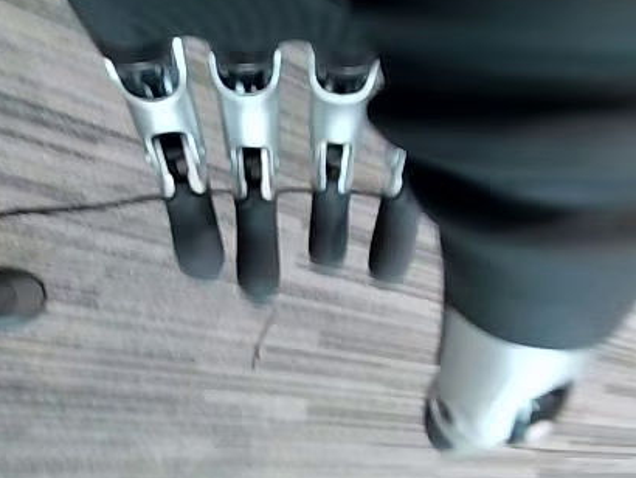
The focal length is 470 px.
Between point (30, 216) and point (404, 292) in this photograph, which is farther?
point (404, 292)

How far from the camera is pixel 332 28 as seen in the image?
69 mm

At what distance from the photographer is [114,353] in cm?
58.9

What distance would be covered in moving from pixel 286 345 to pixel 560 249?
0.677m

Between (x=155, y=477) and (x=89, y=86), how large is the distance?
20.28 inches

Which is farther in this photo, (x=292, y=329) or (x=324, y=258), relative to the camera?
(x=292, y=329)

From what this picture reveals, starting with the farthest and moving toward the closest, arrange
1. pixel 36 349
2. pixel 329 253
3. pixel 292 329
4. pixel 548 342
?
pixel 292 329 → pixel 36 349 → pixel 329 253 → pixel 548 342

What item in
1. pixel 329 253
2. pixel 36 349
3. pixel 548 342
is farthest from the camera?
pixel 36 349

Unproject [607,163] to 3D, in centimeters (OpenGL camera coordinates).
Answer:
(3.7, 0.9, -6.3)

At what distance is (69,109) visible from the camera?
58.3cm

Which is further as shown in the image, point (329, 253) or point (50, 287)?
point (50, 287)

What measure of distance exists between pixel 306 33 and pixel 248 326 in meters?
0.650

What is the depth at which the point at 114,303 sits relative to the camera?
1.954 ft

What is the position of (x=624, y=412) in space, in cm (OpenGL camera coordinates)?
(87.0, -49.2, -131.0)

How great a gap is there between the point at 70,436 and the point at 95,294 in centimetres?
18.0

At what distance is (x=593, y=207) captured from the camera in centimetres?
7.0

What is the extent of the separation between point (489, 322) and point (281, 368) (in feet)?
2.033

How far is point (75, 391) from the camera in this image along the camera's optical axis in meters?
0.561

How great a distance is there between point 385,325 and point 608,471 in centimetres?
90.6

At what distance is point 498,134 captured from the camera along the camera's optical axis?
0.061 m

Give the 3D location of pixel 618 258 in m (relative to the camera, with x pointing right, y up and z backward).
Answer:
(0.052, -0.004, -0.082)

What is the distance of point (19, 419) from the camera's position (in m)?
0.527

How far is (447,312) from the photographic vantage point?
0.487 ft
